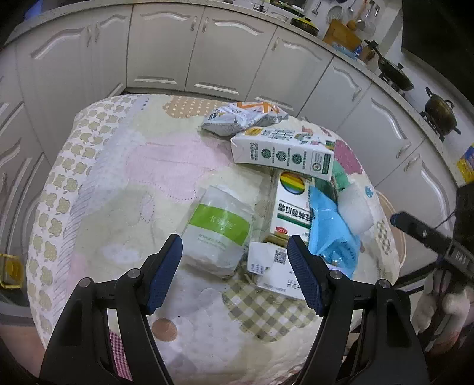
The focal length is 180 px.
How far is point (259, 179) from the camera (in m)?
0.232
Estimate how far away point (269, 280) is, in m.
0.143
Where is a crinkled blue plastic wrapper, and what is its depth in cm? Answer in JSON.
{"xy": [331, 240], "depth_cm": 15.7}
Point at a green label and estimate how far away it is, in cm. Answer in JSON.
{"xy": [216, 219], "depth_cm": 15.4}
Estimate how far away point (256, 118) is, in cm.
22.6
